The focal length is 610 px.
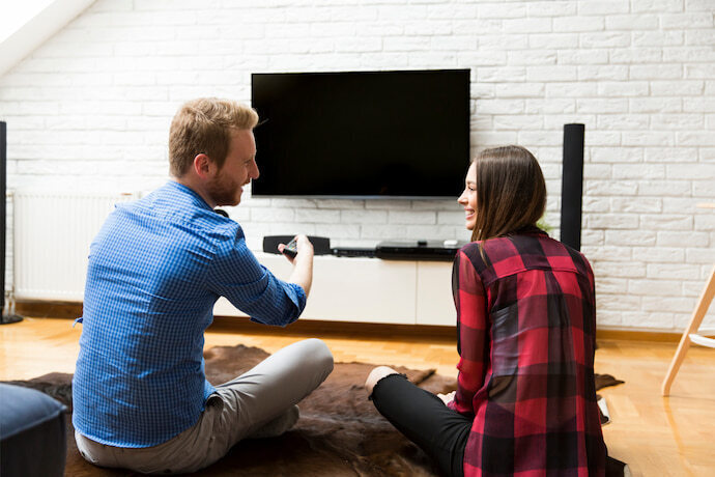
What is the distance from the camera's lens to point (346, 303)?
327 cm

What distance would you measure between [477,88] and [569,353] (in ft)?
7.83

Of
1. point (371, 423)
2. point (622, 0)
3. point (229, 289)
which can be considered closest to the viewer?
point (229, 289)

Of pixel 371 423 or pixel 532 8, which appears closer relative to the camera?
pixel 371 423

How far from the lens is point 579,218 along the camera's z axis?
2.98 m

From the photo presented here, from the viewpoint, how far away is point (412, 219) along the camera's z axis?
3.49 meters

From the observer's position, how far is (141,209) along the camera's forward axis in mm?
1318

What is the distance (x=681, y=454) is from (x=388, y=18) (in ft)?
8.49

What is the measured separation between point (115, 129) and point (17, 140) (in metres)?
0.67

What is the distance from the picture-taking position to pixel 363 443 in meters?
1.79

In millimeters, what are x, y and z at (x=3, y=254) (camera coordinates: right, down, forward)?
(-2005, 91, 3477)

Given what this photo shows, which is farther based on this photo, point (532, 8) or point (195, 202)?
point (532, 8)

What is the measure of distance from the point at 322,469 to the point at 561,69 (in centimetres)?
256

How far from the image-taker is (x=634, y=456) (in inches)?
71.0

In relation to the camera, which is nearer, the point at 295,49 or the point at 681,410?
the point at 681,410

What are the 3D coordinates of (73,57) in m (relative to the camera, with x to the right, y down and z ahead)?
(-1.73, -1.10, 3.74)

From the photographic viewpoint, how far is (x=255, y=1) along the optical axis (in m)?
3.54

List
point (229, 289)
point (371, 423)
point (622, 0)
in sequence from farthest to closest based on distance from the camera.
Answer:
point (622, 0) > point (371, 423) > point (229, 289)

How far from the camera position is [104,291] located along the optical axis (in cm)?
131

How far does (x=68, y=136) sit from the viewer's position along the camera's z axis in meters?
3.76

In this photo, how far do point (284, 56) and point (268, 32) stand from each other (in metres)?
0.17

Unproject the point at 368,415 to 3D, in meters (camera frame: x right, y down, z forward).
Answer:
(0.04, 0.58, 2.03)

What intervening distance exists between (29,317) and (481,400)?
3343 millimetres
